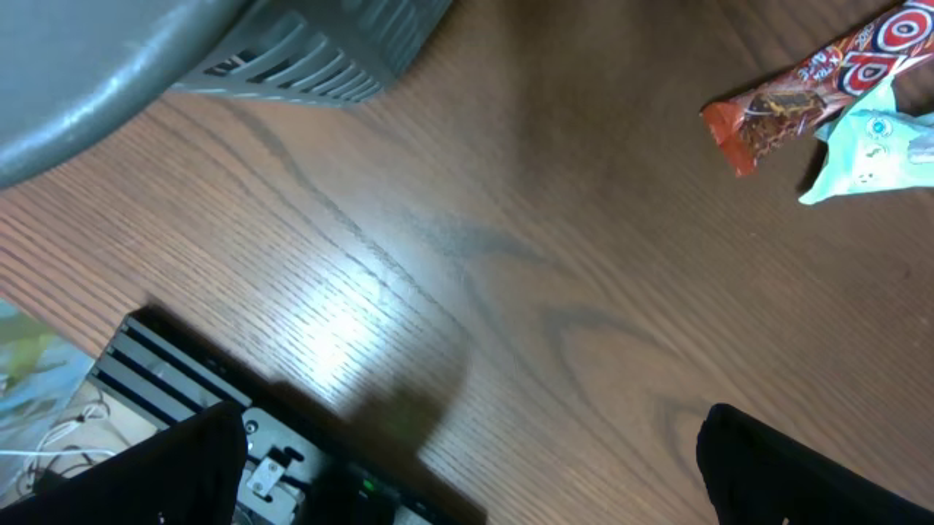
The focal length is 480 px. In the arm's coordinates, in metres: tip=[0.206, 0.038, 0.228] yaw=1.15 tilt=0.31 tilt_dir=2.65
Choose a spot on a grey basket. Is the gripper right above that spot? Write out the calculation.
Grey basket: pixel (313, 51)
Going straight down, the gripper lands at: (462, 262)
Offset right in the image: about -0.046 m
Offset up in the image: about 0.090 m
Image right, in the arm's axes = (cos(yaw), sin(yaw)) = (cos(1.15), sin(1.15)) = (0.408, 0.913)
Image up, in the arm's axes = (-sin(yaw), cos(yaw)) = (-0.913, 0.408)
Move = offset right * image right + offset up * image up = -0.046 * (0.408, 0.913) + 0.090 * (-0.913, 0.408) = (-0.101, -0.005) m
Target = tip + move = (0.206, 0.038) + (-0.101, -0.005) = (0.105, 0.033) m
Length of the move = sqrt((-0.101)^2 + (-0.005)^2) = 0.101 m
Lined up (within 0.02 m)? 0.101 >= 0.02, so no
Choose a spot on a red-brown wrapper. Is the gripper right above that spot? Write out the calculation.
Red-brown wrapper: pixel (777, 111)
Going straight down, the gripper lands at: (462, 262)
Offset right in the image: about 0.203 m
Offset up in the image: about 0.103 m
Image right, in the arm's axes = (cos(yaw), sin(yaw)) = (cos(1.15), sin(1.15)) = (0.408, 0.913)
Image up, in the arm's axes = (-sin(yaw), cos(yaw)) = (-0.913, 0.408)
Move = offset right * image right + offset up * image up = 0.203 * (0.408, 0.913) + 0.103 * (-0.913, 0.408) = (-0.011, 0.227) m
Target = tip + move = (0.206, 0.038) + (-0.011, 0.227) = (0.195, 0.265) m
Length of the move = sqrt((-0.011)^2 + 0.227^2) = 0.227 m
Lined up (within 0.02 m)? 0.227 >= 0.02, so no
